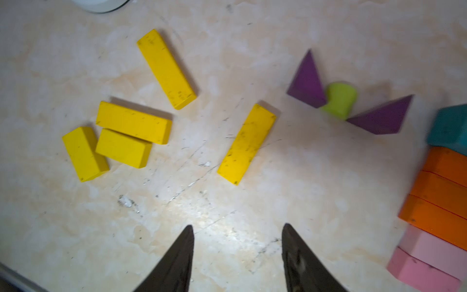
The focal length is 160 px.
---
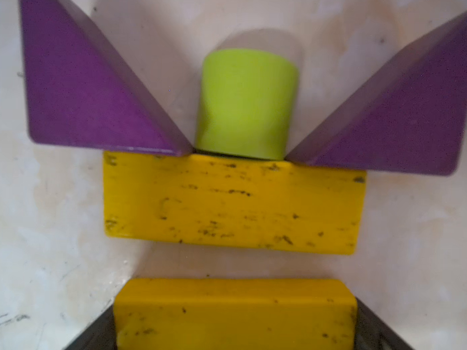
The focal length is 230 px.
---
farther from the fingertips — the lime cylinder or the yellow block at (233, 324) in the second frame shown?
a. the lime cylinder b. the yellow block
a. the lime cylinder
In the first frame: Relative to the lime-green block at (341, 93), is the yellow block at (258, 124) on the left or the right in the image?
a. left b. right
a. left
